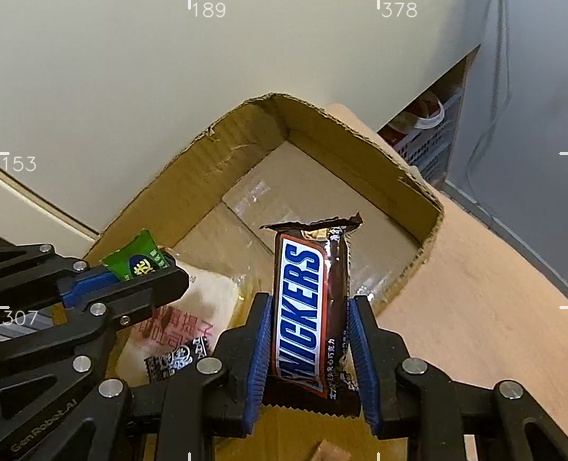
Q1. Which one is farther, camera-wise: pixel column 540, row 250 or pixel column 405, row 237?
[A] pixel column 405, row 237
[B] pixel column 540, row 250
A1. [B] pixel column 540, row 250

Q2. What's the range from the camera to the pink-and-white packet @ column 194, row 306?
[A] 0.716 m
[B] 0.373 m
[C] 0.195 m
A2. [C] 0.195 m

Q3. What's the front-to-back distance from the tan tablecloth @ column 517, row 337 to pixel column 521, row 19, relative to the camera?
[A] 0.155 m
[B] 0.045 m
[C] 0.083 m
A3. [A] 0.155 m

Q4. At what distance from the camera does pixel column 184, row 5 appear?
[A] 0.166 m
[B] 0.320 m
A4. [A] 0.166 m

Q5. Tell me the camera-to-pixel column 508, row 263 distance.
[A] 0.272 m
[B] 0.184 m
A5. [B] 0.184 m

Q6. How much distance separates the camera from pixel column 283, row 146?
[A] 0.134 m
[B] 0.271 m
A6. [B] 0.271 m

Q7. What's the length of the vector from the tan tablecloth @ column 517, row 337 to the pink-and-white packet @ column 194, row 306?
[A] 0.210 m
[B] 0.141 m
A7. [A] 0.210 m

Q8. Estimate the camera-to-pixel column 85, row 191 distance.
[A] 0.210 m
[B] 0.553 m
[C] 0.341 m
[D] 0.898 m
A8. [A] 0.210 m

